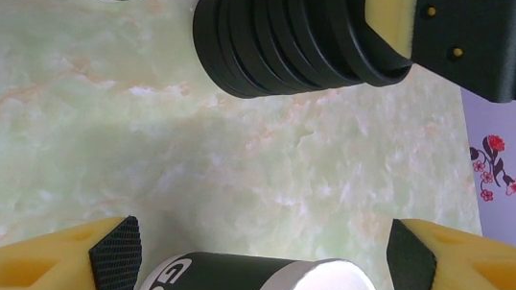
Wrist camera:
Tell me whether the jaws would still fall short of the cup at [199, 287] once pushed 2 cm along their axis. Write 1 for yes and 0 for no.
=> 1
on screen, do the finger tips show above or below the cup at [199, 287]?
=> above
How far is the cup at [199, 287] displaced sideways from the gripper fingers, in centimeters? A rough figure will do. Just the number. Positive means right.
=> -3
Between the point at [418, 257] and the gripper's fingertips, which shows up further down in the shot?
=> the point at [418, 257]
